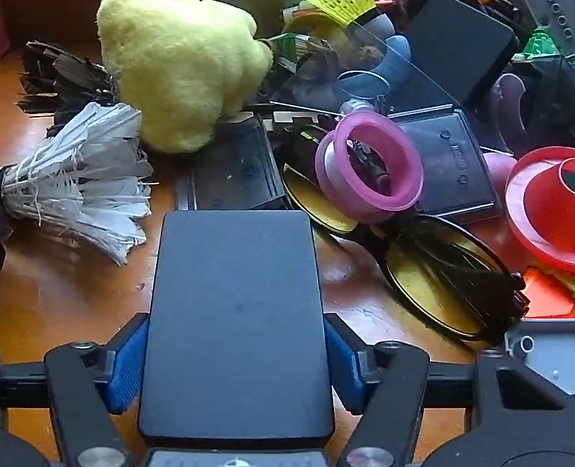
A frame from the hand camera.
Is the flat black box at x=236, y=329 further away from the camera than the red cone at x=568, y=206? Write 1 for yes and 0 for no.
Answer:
0
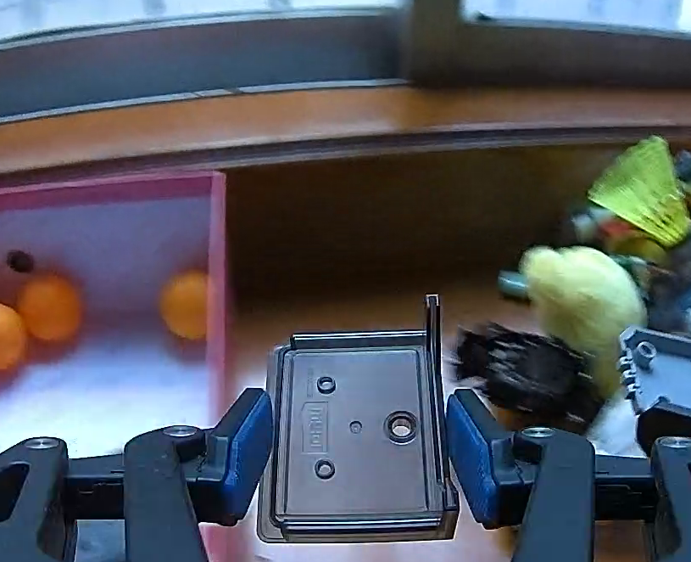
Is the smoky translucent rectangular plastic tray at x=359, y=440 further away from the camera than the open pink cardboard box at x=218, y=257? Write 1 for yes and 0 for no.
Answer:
0
